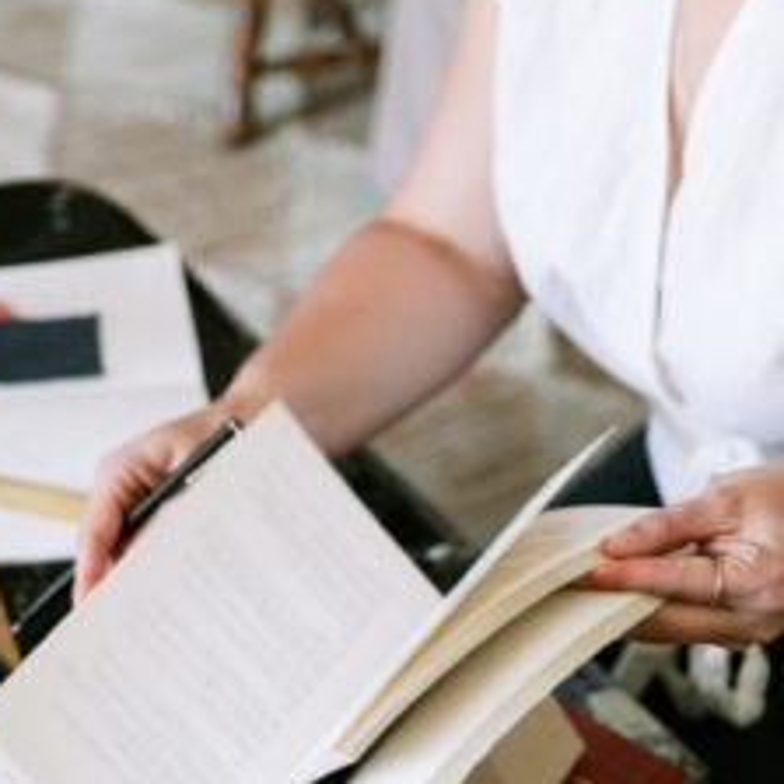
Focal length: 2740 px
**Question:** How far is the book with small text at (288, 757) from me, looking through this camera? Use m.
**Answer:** 1.000 meters

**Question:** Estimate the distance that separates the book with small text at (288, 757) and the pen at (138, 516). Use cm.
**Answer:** 18.6 centimeters

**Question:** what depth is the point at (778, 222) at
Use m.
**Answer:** 1.205 meters

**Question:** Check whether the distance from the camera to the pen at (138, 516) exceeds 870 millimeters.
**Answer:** Yes

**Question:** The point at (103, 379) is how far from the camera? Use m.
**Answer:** 1.374 meters

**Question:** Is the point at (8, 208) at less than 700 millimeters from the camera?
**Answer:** No

